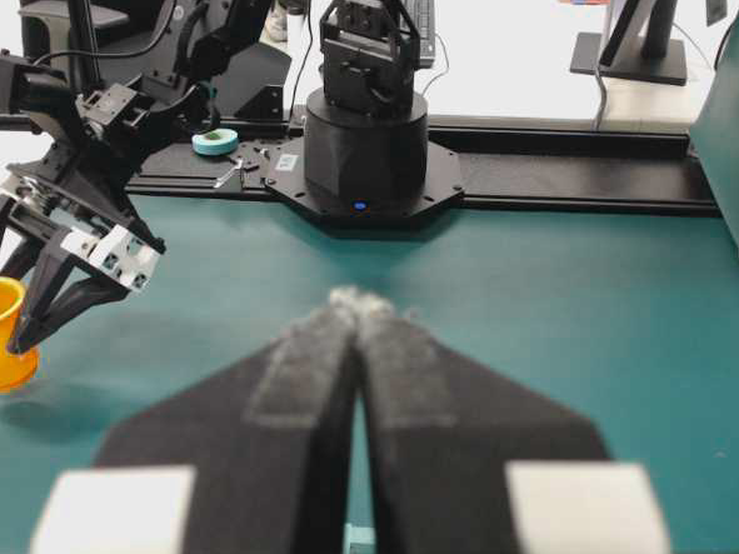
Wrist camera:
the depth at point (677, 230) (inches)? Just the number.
28.4
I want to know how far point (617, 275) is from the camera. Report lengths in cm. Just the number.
65.1
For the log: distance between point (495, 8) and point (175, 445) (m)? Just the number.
1.333
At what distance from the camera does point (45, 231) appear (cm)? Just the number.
47.9
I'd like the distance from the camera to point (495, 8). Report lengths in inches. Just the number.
51.8
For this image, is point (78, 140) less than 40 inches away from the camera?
yes
